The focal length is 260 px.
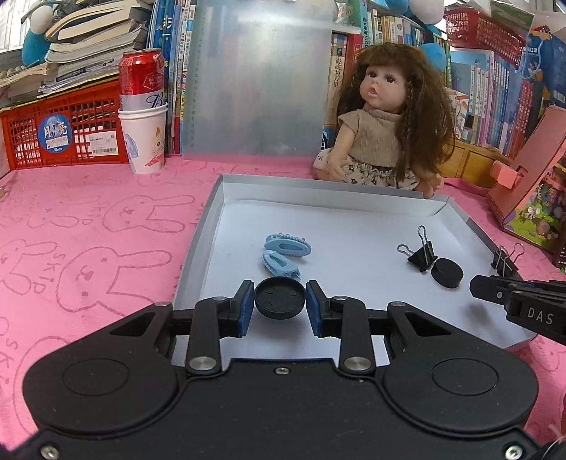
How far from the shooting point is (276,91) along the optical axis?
38.3 centimetres

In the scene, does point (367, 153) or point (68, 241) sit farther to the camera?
point (367, 153)

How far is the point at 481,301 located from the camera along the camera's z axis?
0.19 meters

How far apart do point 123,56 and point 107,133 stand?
6.03 inches

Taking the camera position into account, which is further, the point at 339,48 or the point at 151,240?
the point at 339,48

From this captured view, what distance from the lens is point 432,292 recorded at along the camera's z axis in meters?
0.20

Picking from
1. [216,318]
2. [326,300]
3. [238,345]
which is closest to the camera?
[216,318]

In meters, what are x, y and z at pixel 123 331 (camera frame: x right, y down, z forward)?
(-0.054, 0.037, 0.073)

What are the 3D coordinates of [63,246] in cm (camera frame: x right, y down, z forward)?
(-22.2, 2.3, 19.9)

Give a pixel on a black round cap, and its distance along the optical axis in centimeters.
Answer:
(446, 272), 21.1 centimeters

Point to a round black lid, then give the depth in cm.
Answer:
(279, 298), 16.5 cm

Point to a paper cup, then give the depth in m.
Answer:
[143,113], 0.298 m

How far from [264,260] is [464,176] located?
0.49m

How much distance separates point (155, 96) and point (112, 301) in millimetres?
271

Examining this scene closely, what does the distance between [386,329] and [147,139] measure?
0.36 meters

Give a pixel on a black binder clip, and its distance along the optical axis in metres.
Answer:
[420,253], 0.229 metres

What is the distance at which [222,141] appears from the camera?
0.40 meters

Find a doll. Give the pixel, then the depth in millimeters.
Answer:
(385, 124), 328 millimeters

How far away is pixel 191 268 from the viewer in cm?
17.0

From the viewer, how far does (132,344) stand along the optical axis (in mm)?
61

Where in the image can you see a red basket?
[59, 130]

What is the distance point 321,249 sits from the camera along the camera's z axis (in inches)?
9.48

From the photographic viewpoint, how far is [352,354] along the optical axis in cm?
6.4
